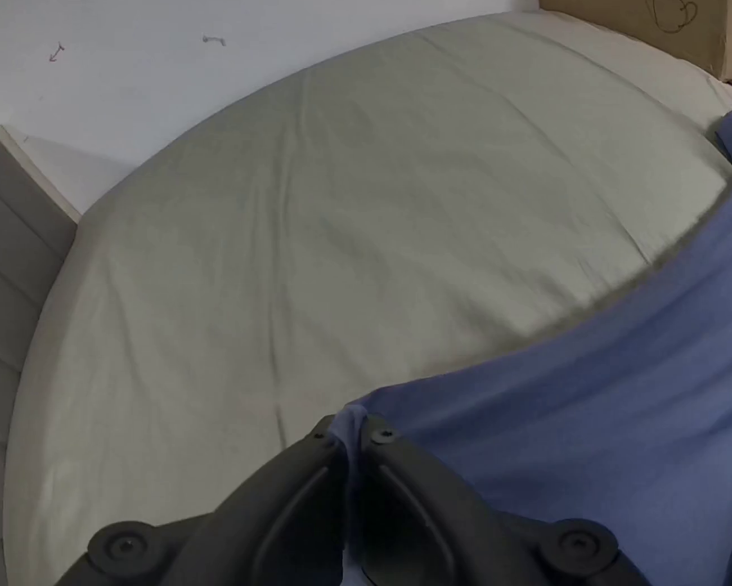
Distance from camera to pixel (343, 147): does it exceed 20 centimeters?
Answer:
Yes.
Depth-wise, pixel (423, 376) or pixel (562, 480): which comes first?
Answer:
That's pixel (562, 480).
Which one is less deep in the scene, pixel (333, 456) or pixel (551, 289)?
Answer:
Pixel (333, 456) is closer.
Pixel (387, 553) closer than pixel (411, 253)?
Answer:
Yes.
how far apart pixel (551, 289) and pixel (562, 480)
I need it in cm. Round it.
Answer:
The distance is about 11 centimeters.
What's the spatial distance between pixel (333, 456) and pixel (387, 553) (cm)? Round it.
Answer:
They're about 4 centimeters apart.
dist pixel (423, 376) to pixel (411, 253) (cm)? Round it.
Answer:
Best guess: 9 centimeters.
